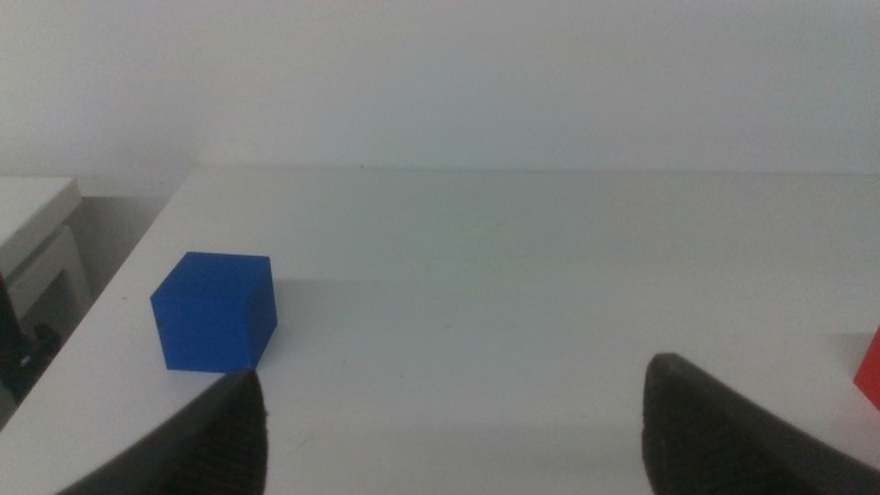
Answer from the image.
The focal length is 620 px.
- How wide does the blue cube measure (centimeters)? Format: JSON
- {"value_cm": 7}
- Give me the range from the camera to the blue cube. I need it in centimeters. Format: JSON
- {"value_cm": 34}
